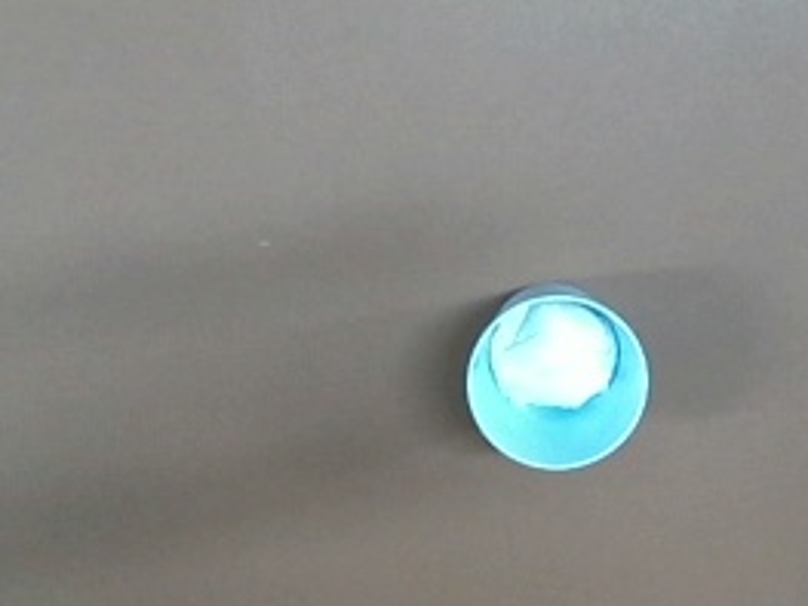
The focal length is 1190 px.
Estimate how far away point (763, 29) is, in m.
0.549
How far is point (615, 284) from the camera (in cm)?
57.8
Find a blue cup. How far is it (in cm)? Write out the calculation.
Pixel: (560, 379)
Edges: (483, 332), (631, 431)
Apparent span = √((631 − 483)² + (431 − 332)²) = 178 px
Real span ≈ 8.3 cm
Distance = focal length × real span / apparent span = 1190 × 8.3 / 178 = 55.5 cm
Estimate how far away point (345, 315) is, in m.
0.580
